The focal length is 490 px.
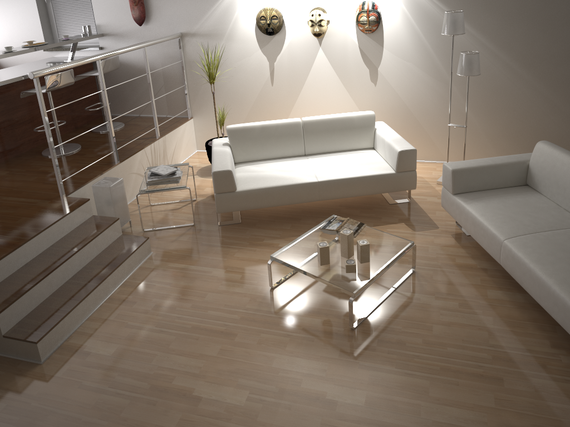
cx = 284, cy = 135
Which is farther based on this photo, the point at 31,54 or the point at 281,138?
the point at 31,54

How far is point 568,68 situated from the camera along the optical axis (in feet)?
15.4

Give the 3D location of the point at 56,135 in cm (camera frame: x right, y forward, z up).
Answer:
(-240, 513, 0)

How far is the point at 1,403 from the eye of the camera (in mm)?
2609

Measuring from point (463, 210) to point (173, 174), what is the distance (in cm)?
241

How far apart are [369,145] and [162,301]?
2.44m

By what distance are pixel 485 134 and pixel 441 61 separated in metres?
0.91

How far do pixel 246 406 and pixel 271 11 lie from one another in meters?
3.95

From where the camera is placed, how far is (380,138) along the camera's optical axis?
463cm

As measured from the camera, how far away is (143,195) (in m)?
5.05

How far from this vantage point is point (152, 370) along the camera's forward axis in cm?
276

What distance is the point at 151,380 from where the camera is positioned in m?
2.69

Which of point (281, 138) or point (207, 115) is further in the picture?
point (207, 115)

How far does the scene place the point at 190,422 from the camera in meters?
2.42

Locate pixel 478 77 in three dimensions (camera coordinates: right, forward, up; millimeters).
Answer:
(1975, 4964, 592)

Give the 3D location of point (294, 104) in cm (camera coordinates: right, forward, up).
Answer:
(11, 565, 36)

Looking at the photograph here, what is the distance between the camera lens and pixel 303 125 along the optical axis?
471 centimetres

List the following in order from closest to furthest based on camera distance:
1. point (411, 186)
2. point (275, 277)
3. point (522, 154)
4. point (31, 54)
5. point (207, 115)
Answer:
1. point (275, 277)
2. point (522, 154)
3. point (411, 186)
4. point (207, 115)
5. point (31, 54)

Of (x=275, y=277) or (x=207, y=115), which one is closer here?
(x=275, y=277)

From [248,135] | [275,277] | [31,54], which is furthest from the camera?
[31,54]

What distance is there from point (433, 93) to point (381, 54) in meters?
0.69

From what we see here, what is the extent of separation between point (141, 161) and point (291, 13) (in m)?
2.25

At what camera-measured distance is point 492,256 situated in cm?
325
